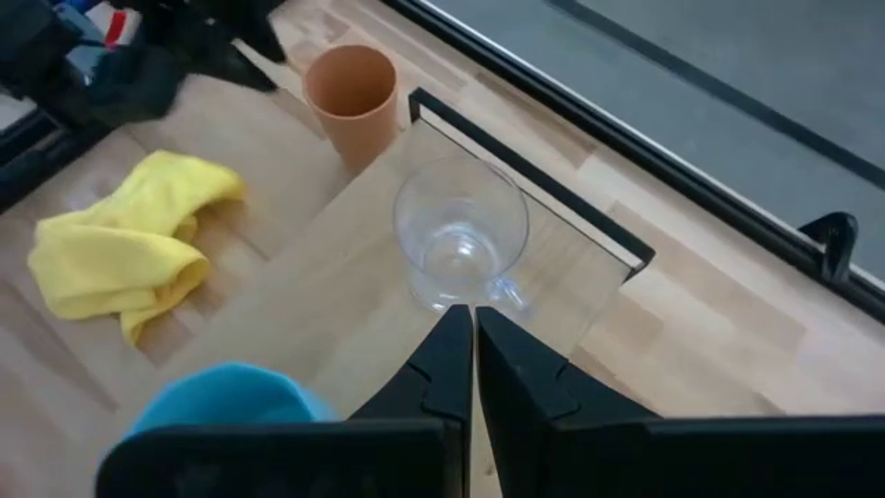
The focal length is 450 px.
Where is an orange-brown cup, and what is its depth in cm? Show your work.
Location: (351, 74)
Endpoints: (321, 125), (395, 80)
Size in the image = √((395 − 321)² + (125 − 80)²) = 87 px
Actual size ≈ 8.4 cm
Distance = focal length × actual size ÷ size in the image = 450 × 8.4 ÷ 87 = 43.4 cm
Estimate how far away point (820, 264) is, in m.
0.45
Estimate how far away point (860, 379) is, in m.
0.43
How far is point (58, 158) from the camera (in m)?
0.51
